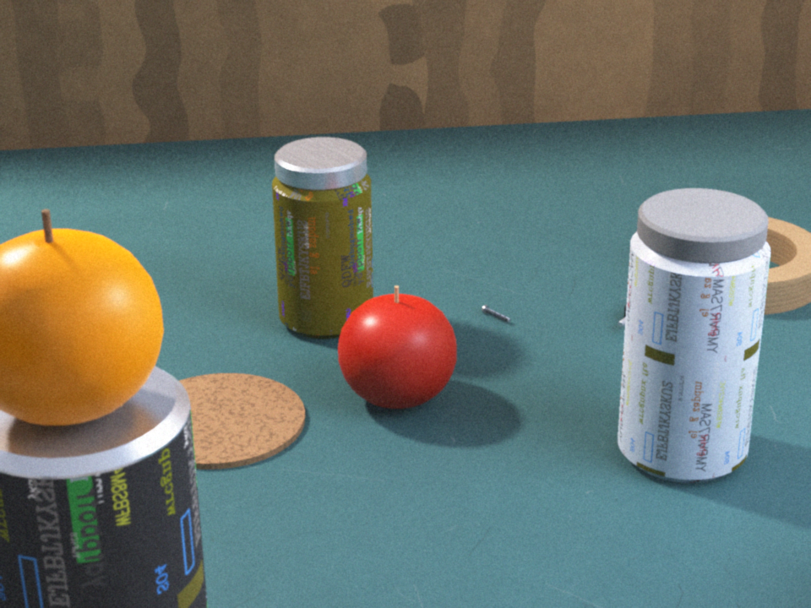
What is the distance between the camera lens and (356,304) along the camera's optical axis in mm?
980

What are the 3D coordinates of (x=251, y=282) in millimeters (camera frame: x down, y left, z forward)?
(-15, 108, 1064)

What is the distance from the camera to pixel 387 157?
4.171ft

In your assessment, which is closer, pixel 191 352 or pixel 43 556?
pixel 43 556

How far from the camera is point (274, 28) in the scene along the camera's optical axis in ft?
4.180

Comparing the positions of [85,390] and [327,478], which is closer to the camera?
[85,390]

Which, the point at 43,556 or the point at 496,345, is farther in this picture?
the point at 496,345

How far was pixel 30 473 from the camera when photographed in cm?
46.2

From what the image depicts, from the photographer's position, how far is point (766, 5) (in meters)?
1.318

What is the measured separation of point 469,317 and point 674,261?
10.06 inches

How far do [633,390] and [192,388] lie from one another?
10.72 inches

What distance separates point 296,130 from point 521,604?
663 mm

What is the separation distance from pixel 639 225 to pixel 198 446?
27.9 centimetres

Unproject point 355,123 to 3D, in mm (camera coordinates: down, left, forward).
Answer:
(-157, 44, 1321)

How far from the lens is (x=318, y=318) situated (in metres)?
0.976

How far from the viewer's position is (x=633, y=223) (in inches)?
45.21

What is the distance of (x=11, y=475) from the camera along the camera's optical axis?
464mm

